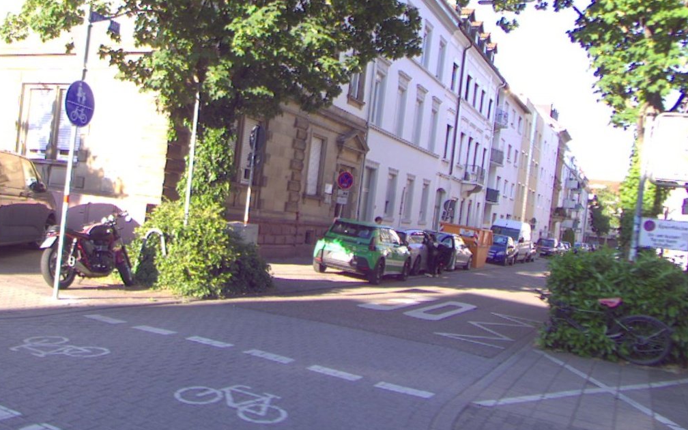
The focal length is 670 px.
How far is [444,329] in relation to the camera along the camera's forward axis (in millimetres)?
10967

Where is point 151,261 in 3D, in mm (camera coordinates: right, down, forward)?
(-3192, 740, 10847)

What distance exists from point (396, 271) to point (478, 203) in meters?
28.8

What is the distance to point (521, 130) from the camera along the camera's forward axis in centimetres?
6203

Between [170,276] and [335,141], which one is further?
[335,141]

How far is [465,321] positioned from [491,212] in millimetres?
41669

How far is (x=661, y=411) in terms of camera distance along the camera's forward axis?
699 cm

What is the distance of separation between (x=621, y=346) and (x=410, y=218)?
2402 centimetres

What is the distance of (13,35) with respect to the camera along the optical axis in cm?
1048

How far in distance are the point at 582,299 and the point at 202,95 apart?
7.13 m

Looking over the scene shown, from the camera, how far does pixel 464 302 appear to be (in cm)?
1583

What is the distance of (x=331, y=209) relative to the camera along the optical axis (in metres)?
24.3

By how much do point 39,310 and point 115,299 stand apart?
1.54 m

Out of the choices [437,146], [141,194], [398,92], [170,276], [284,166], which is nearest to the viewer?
[170,276]

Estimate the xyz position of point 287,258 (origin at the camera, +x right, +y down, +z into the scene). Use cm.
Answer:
(-179, 128, 2078)

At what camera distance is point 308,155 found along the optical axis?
2201cm

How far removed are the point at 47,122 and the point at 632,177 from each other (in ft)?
43.3

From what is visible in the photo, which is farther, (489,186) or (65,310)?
(489,186)

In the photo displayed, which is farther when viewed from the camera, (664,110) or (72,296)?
(664,110)

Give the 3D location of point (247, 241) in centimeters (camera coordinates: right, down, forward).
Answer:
(-193, 50, 1327)

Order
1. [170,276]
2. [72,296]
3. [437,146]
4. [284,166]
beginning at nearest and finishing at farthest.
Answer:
[72,296] → [170,276] → [284,166] → [437,146]

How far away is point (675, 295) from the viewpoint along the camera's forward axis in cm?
970

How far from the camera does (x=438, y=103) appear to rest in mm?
36126
